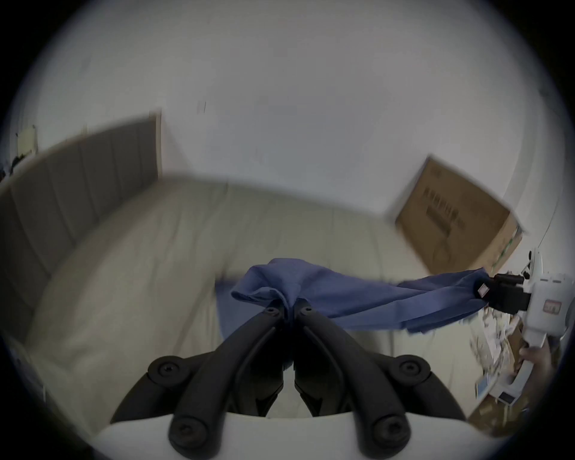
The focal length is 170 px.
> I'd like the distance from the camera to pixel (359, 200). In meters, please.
I'd estimate 0.938 meters.
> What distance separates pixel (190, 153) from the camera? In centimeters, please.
Close to 76.5 centimeters.
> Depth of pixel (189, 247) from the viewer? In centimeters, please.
It's roughly 42.2 centimeters from the lens.
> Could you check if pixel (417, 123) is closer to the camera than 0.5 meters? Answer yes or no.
no
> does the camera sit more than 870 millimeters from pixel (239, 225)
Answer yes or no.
no
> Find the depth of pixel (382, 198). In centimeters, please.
Pixel (382, 198) sits about 92.5 centimeters away.
